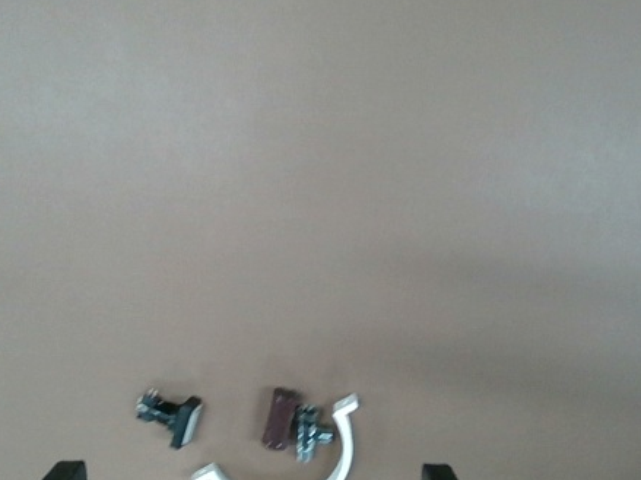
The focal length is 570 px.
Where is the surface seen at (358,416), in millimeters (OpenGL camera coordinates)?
(41, -193, -607)

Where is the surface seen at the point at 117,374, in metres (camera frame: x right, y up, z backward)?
(-0.220, -0.146, -0.593)

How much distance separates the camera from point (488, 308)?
0.598 m

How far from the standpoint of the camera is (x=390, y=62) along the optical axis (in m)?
0.567

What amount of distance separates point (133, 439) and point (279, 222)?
291 mm

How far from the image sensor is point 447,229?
58.7cm

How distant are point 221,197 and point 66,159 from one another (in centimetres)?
16.1

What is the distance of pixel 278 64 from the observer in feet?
1.848

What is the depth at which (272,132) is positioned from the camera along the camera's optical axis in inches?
22.46

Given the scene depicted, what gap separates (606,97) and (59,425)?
0.665 meters

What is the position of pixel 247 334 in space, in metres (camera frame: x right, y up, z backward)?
(-0.078, -0.101, -0.593)

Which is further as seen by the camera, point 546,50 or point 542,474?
point 542,474

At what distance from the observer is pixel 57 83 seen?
55.7cm

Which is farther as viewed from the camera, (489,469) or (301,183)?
(489,469)

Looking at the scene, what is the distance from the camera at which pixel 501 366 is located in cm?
60.6

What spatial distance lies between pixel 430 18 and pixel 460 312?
11.57 inches

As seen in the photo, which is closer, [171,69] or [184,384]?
[171,69]

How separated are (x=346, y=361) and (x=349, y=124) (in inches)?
9.62

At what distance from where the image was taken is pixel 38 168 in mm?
565

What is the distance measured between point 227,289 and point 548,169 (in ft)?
1.139

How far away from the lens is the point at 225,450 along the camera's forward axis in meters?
0.606
